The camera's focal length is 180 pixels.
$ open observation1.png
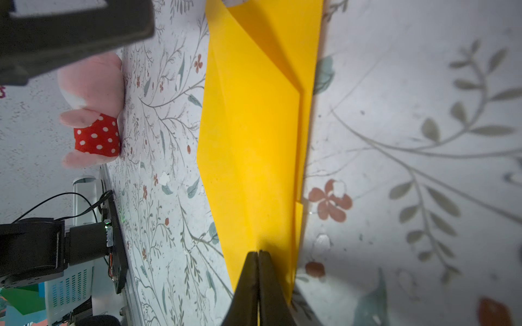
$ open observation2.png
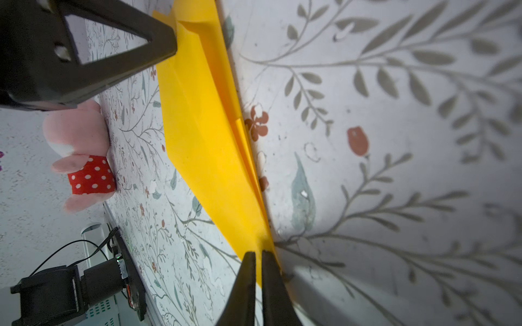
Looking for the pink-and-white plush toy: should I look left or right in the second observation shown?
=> left
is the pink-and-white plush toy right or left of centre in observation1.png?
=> left
